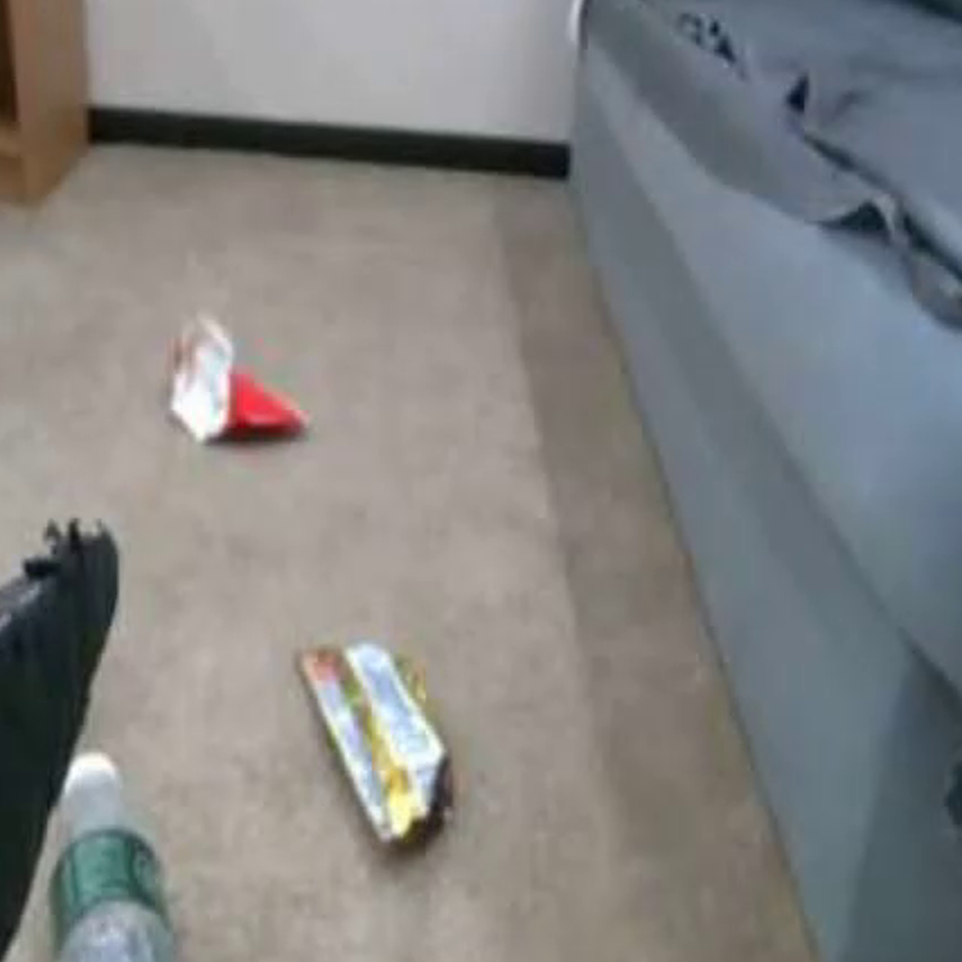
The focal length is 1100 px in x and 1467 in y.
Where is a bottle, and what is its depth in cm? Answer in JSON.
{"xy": [116, 940], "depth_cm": 54.4}
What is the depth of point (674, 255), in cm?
100.1
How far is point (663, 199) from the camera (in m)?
1.004
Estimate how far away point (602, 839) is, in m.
0.708
